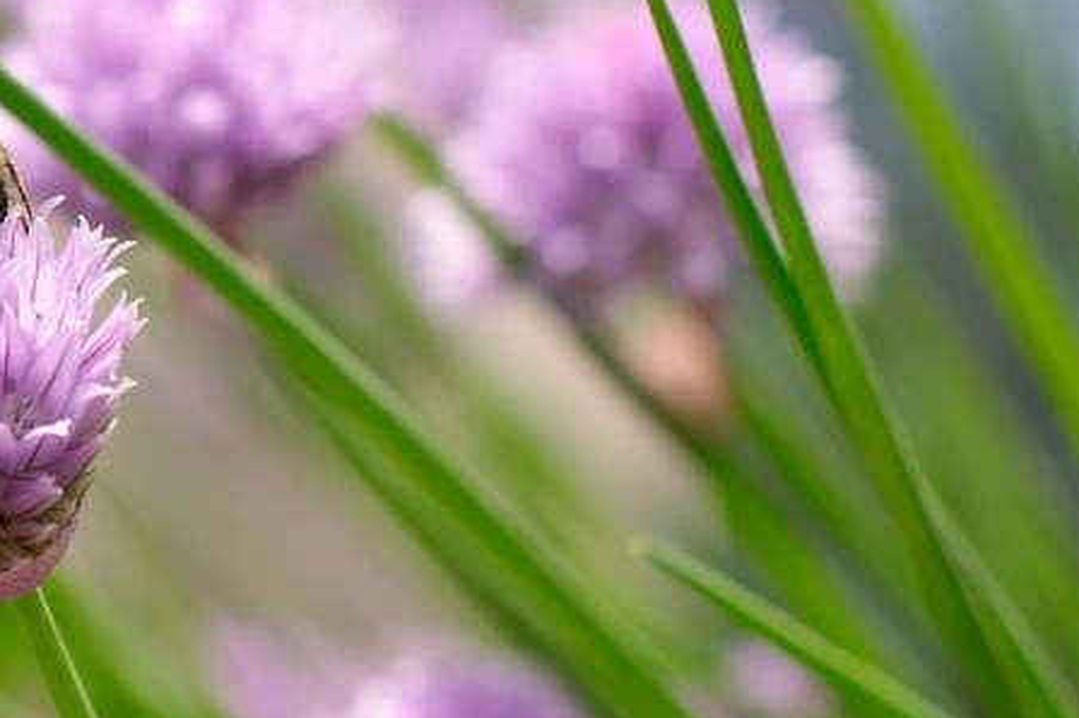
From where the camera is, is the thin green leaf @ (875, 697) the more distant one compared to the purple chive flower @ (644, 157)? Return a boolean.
false
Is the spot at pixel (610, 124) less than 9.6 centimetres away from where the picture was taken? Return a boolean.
false
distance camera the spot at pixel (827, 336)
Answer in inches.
Its depth is about 6.6 inches.
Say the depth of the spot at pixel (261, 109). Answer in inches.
It's about 8.5 inches away.
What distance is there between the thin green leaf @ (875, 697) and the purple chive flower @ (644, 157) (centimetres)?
It's about 7.3 centimetres.
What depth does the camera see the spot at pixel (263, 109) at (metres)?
Looks like 0.217 metres.
